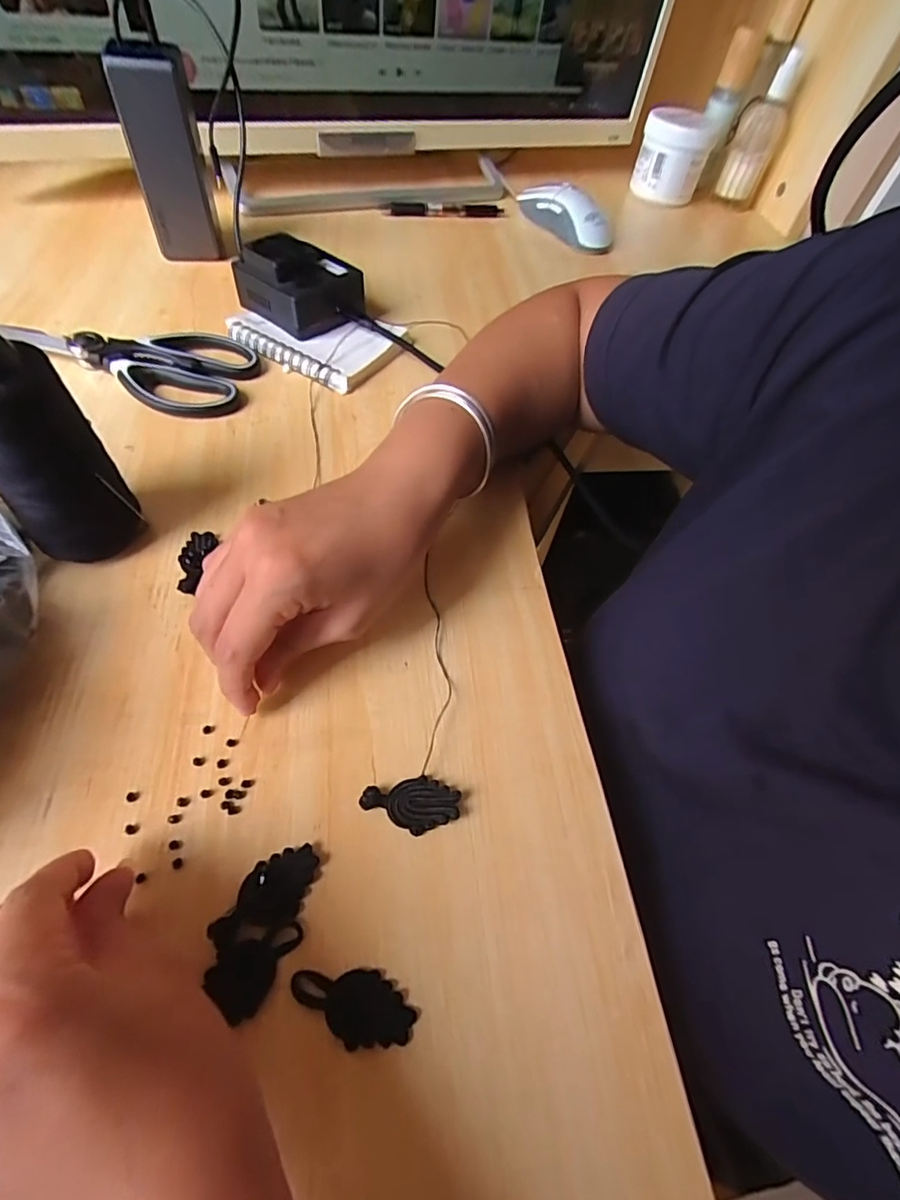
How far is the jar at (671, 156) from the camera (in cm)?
65.6
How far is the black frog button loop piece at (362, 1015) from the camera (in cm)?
18.7
